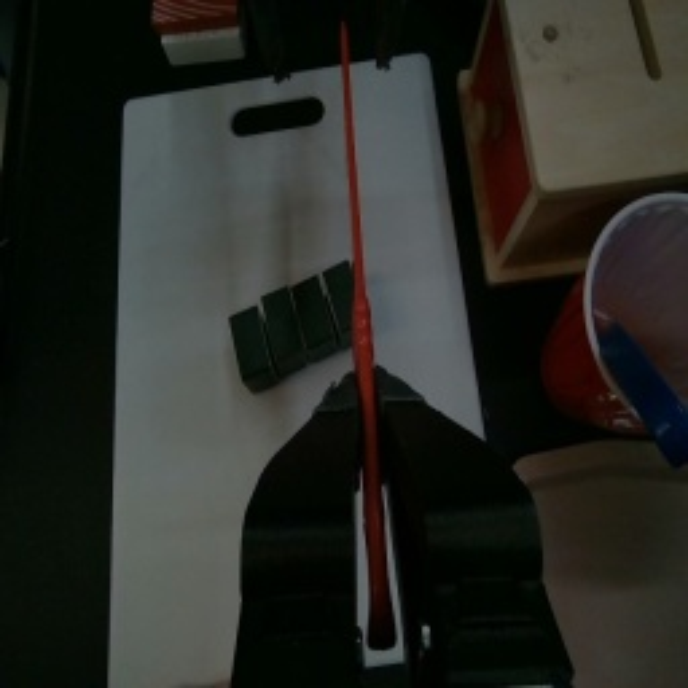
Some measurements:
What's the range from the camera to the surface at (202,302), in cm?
33.0 centimetres
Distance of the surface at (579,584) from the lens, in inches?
11.0 inches
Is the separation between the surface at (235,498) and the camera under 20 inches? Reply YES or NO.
YES
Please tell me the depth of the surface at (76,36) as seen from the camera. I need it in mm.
389 millimetres
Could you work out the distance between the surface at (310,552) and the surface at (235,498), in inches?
9.7 inches
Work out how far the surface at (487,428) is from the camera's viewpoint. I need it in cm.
30.2 centimetres
